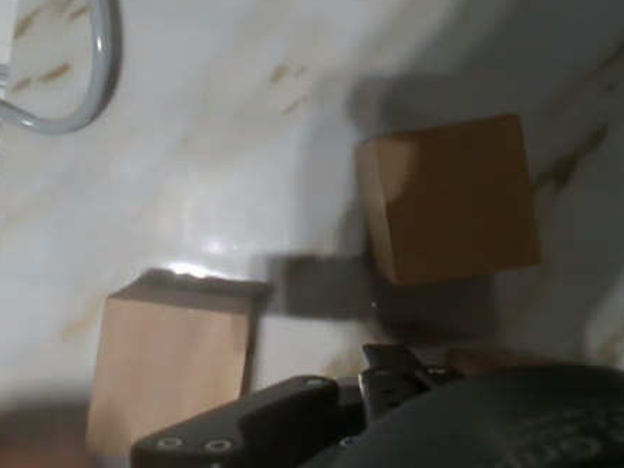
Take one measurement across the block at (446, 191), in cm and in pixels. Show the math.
Physical size ≈ 6.0 cm
Edges: (436, 128), (461, 277)
Size in pixels = √((461 - 436)² + (277 - 128)²) = 151 px
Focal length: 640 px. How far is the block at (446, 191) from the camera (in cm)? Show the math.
Distance = focal length × physical size / size in pixels = 640 × 6.0 / 151 = 25.4 cm
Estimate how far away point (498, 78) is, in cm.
31.3
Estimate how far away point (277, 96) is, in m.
0.312
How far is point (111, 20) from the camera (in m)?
0.311
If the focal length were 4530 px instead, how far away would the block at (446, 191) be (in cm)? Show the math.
Distance = focal length × physical size / size in pixels = 4530 × 6.0 / 151 = 180.0 cm
